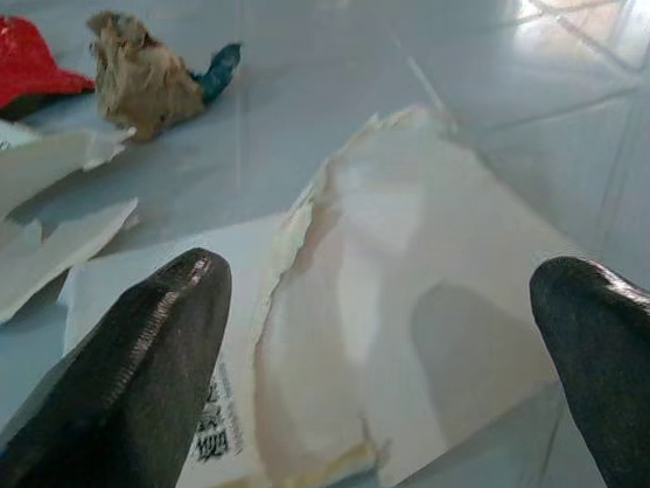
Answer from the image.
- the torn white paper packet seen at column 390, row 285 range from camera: 14.2 centimeters
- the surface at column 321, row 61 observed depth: 29.2 centimeters
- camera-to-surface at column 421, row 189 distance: 17.1 centimeters
